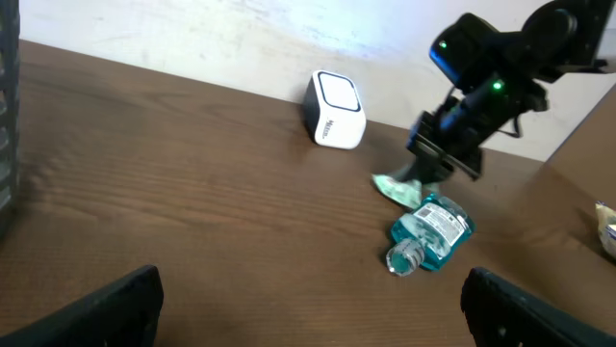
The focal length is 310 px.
the point at (195, 197) depth ... 32.7 centimeters
the point at (112, 255) depth ... 24.5 centimeters
the point at (169, 36) depth ... 48.8 centimeters
the point at (577, 290) depth ... 44.9 centimeters
